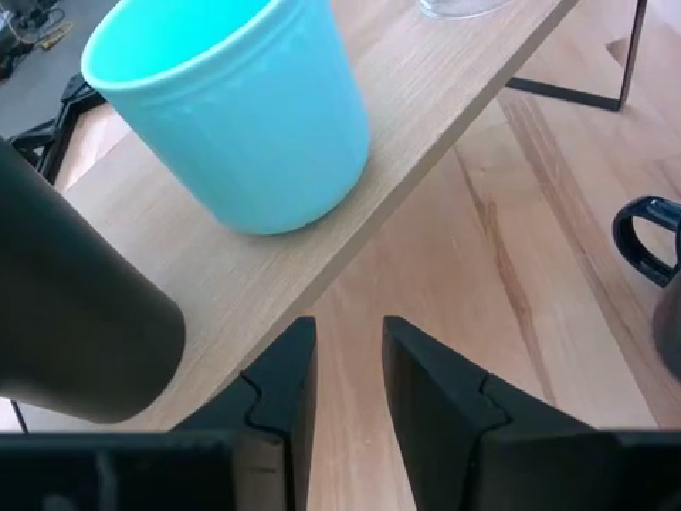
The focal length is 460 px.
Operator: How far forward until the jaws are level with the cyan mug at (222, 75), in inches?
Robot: Approx. 1.7 in
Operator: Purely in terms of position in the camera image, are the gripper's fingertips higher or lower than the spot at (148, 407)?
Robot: Higher
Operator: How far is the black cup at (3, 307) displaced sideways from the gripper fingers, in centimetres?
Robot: Left by 9.6 cm
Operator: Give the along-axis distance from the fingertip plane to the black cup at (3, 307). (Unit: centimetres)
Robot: Approx. 1.9 cm
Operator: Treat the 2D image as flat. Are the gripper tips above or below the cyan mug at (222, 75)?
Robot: Below
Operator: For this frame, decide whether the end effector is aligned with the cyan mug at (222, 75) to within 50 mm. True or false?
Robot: False
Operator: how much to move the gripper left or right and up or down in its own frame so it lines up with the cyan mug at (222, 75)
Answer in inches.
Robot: Left by 1.4 in, then up by 2.4 in
